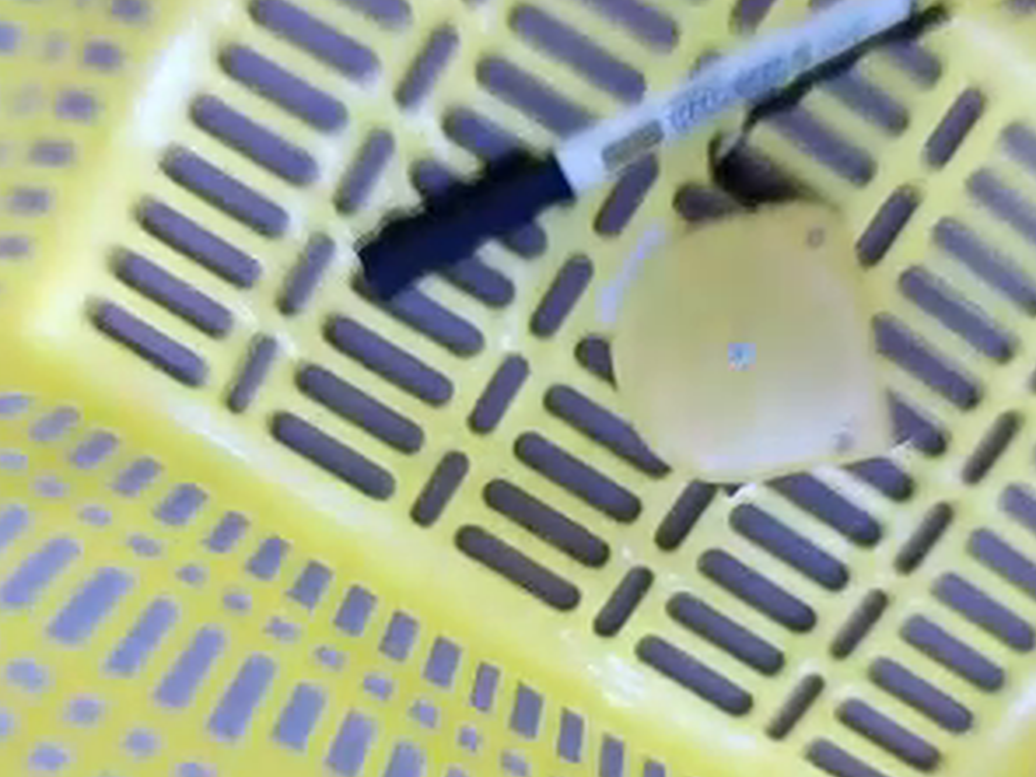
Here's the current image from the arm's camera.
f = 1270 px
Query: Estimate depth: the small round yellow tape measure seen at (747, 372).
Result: around 27.2 cm
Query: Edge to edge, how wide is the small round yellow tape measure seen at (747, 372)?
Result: around 5.6 cm
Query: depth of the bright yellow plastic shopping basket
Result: around 22.3 cm
